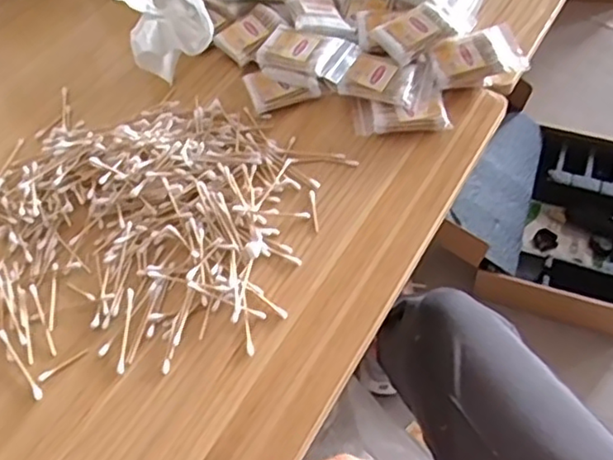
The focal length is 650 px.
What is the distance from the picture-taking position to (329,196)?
0.622 meters

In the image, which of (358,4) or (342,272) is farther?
(358,4)

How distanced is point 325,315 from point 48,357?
0.752 ft

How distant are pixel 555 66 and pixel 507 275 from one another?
57.4 centimetres

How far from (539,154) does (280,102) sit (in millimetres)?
683

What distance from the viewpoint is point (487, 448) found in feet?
1.712

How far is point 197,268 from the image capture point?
57.2 cm

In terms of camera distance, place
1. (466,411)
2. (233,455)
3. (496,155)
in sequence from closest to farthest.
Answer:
(233,455), (466,411), (496,155)

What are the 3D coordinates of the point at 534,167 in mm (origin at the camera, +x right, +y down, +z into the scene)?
(416, -115, 1179)

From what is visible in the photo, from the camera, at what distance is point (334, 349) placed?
0.534 metres

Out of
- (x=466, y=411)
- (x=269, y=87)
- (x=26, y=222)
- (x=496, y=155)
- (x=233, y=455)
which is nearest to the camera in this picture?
(x=233, y=455)

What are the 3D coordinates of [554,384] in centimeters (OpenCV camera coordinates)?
(20.9, 12.9, 55.3)

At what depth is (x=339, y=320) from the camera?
0.549 m

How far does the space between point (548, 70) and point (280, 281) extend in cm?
104.4

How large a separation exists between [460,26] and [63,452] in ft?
1.799

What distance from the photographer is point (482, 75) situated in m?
0.672

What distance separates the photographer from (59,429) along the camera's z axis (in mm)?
510

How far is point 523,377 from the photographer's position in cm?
55.1

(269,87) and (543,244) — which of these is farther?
(543,244)

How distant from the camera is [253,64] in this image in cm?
70.9

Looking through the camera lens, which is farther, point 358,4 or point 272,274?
point 358,4

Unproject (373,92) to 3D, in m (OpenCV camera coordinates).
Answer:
(0.068, -0.141, 0.662)

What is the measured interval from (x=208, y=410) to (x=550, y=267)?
0.739 m
